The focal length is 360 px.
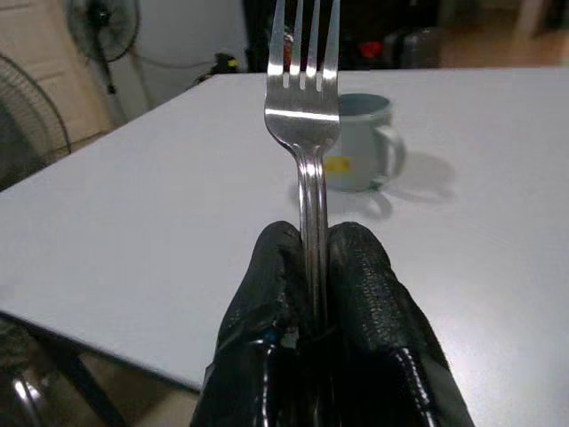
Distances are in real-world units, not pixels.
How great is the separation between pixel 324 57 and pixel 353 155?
0.192m

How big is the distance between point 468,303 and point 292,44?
180mm

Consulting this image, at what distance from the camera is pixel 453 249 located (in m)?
0.256

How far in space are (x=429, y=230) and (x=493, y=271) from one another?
57 millimetres

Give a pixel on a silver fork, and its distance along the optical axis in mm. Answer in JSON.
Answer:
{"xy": [302, 98], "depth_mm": 118}

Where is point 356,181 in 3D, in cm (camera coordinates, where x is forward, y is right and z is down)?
(32.7, 6.3, -2.5)

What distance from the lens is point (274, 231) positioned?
84 mm

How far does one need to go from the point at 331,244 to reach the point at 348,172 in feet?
0.793

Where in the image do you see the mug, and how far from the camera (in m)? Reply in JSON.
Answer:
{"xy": [363, 142], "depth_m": 0.299}

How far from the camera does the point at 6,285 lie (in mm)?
293

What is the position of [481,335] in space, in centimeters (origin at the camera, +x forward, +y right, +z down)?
(19.5, 10.6, 6.8)

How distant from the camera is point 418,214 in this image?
0.298 metres

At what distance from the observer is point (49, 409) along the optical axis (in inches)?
34.36

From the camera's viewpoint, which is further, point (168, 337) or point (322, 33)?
point (168, 337)

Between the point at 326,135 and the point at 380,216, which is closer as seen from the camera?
the point at 326,135

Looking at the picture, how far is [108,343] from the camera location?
22.6cm

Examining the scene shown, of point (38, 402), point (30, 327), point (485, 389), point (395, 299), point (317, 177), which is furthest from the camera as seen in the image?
point (38, 402)

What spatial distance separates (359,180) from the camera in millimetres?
325

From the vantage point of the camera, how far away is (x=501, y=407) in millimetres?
164
